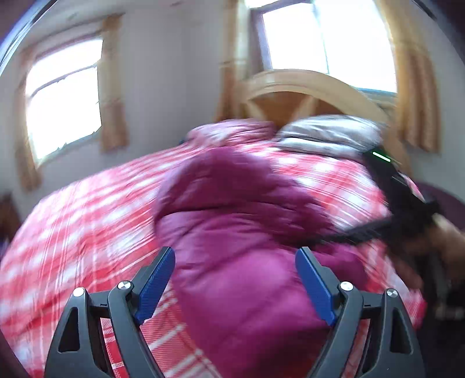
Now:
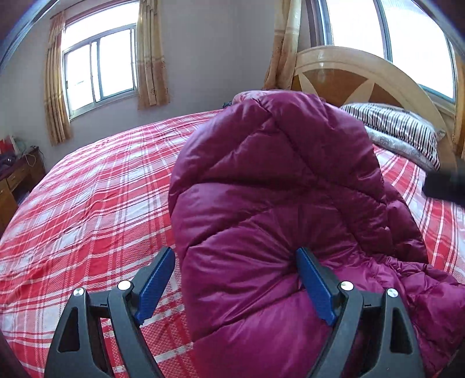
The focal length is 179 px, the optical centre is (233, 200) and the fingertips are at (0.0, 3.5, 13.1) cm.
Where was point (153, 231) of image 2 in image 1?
[143, 255]
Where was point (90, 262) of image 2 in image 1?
[95, 287]
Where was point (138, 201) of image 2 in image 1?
[124, 236]
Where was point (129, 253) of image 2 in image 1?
[126, 274]
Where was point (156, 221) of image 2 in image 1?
[143, 248]
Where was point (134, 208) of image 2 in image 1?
[123, 242]
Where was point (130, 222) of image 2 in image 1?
[121, 252]
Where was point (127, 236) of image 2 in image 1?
[122, 263]
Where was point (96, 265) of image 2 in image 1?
[101, 288]
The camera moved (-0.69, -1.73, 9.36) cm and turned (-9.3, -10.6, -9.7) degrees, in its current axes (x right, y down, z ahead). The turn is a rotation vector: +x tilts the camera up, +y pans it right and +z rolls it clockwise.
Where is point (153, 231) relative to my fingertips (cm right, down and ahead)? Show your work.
Match in image 1: (143, 255)
Lens distortion: too large to triangulate
Estimated depth: about 24.5 cm
Right of the camera: about -11.9 cm
Down from the camera: about 4.7 cm
Offset = (right, down, depth) - fingertips = (-11.9, 4.7, 24.5) - (0.0, 3.5, 13.1) = (-11.9, 1.2, 11.4) cm
Between the fingers? no
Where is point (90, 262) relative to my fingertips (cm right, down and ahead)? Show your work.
Match in image 1: (95, 287)
Lens distortion: too large to triangulate
Estimated depth: about 18.7 cm
Right of the camera: about -21.0 cm
Down from the camera: about 9.1 cm
Offset = (right, down, depth) - fingertips = (-21.0, 9.1, 18.7) - (0.0, 3.5, 13.1) = (-21.0, 5.6, 5.6) cm
Between the fingers? no
